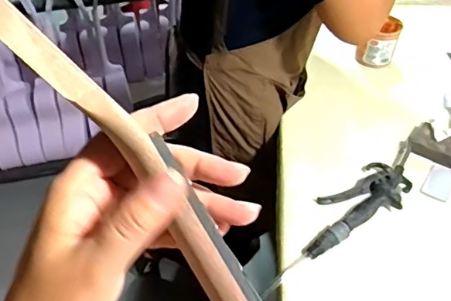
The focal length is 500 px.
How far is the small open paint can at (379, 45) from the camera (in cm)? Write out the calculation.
Edges: (358, 63), (402, 22)
Real size ≈ 12.8 cm
Size in the image = √((402 − 358)² + (63 − 22)²) = 60 px
Distance from the camera = focal length × real size / size in the image = 500 × 12.8 / 60 = 106.7 cm
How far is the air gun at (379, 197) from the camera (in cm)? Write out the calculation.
Edges: (301, 252), (412, 182)
Real size ≈ 20.7 cm
Size in the image = √((412 − 301)² + (252 − 182)²) = 131 px
Distance from the camera = focal length × real size / size in the image = 500 × 20.7 / 131 = 79.0 cm
